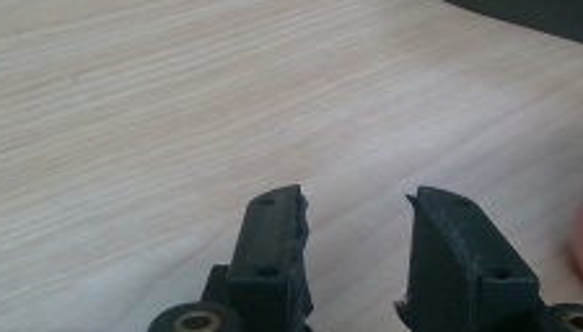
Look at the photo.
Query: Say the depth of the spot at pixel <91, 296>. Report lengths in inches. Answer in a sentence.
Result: Measured from the camera, the spot at pixel <91, 296> is 5.2 in away.
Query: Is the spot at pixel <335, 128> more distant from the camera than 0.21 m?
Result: No
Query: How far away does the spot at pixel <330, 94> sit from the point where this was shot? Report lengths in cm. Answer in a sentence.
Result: The spot at pixel <330, 94> lies at roughly 16.8 cm from the camera.
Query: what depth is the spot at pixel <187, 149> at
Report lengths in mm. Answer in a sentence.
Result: The spot at pixel <187, 149> lies at roughly 156 mm from the camera.
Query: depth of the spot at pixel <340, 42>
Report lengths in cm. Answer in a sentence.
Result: From the lens, the spot at pixel <340, 42> is about 18.0 cm away.
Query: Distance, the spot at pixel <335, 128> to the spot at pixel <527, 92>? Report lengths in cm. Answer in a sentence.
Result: The actual distance between the spot at pixel <335, 128> and the spot at pixel <527, 92> is close to 6.1 cm.
